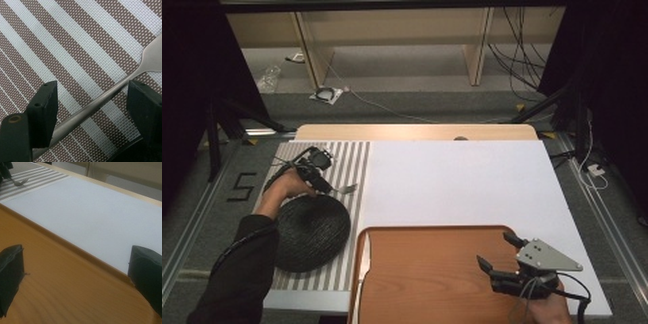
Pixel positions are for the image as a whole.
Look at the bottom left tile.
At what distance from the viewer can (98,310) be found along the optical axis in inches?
7.21

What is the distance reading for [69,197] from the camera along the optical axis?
39.2 centimetres

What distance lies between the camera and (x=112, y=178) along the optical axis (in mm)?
1633

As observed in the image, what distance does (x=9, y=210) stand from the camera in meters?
0.295

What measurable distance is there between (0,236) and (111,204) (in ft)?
0.937

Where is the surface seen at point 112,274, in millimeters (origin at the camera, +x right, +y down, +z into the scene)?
(46, 47, 222)

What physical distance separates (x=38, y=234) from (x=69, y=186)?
24.5 cm

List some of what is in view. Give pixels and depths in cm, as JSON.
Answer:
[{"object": "fork", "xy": [17, 184], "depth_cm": 40.2}]

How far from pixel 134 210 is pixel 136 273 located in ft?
1.096

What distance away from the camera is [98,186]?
0.473 meters

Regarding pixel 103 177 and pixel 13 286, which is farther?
pixel 103 177

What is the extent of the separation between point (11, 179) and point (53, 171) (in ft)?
0.551

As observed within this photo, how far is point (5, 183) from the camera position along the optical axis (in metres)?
0.397

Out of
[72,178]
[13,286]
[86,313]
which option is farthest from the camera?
[72,178]

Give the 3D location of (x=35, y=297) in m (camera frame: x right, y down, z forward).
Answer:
(-0.057, 0.068, 0.179)

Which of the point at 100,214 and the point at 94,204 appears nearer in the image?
the point at 100,214

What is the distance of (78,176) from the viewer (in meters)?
0.516

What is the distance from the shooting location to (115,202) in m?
0.410
